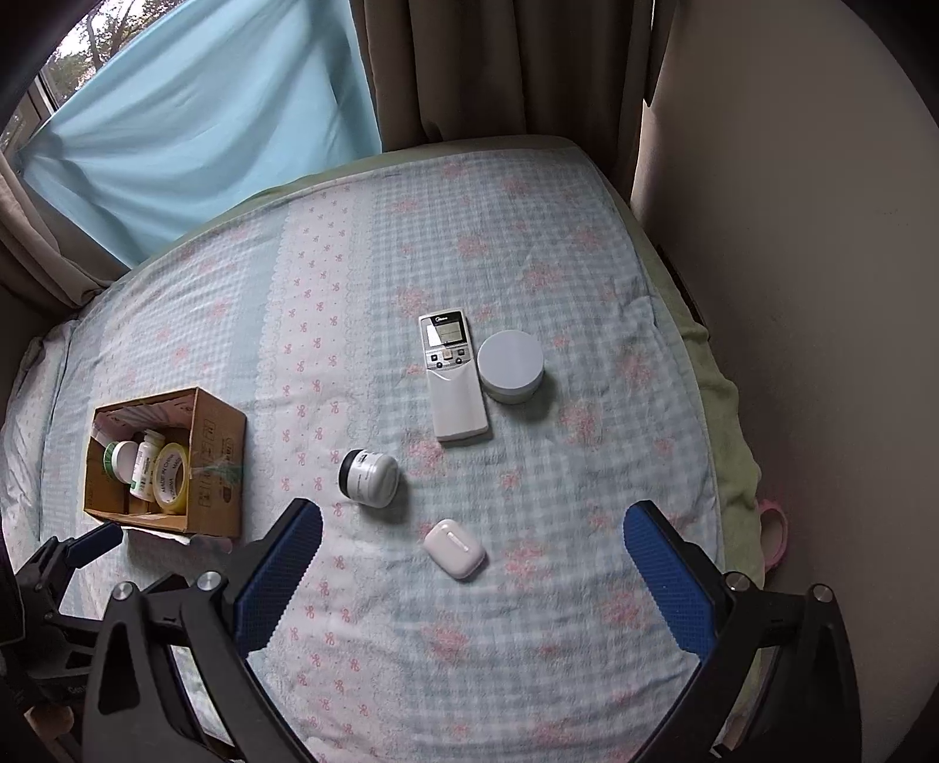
<question>Find the depth of the checked blanket @ column 528, row 645. Give it in mm. Roughly is fine. Format: JSON</question>
<answer>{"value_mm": 286}</answer>
<question>Find the depth of the white earbud case @ column 455, row 549. Give it in mm. Roughly is fine. Format: JSON</question>
<answer>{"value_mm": 326}</answer>
<question>Find the depth of the cardboard box @ column 219, row 445. Give it in mm. Roughly is fine. Format: JSON</question>
<answer>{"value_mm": 354}</answer>
<question>Find the depth of the white remote @ column 452, row 375. Give it in mm. Roughly is fine. Format: JSON</question>
<answer>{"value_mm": 389}</answer>
<question>Find the depth of the round lidded jar @ column 510, row 364. Give it in mm. Roughly is fine. Format: JSON</question>
<answer>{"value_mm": 361}</answer>
<question>To grasp the round lidded jar @ column 510, row 364, what opening width is needed in mm? Roughly is fine. Format: JSON</question>
<answer>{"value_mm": 68}</answer>
